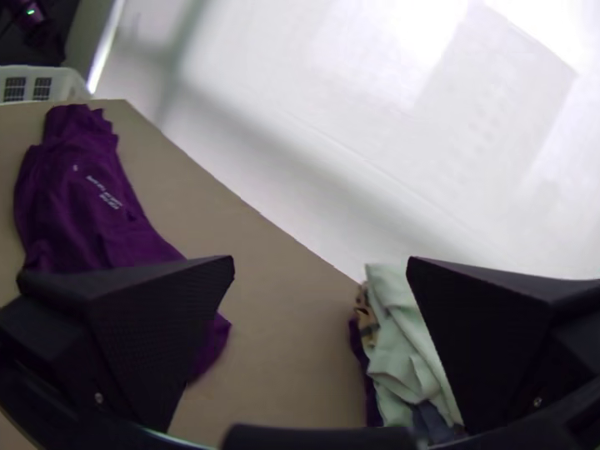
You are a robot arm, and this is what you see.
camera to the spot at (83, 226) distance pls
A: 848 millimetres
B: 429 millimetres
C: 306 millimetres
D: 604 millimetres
C
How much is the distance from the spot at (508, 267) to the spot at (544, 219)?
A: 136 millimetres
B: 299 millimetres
A
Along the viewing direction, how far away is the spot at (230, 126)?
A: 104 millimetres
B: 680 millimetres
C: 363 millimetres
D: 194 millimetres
B
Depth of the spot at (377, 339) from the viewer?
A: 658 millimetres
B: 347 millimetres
B
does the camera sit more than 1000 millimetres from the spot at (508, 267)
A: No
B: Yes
A
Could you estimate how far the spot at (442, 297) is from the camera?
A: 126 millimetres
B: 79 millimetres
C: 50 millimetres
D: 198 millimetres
B
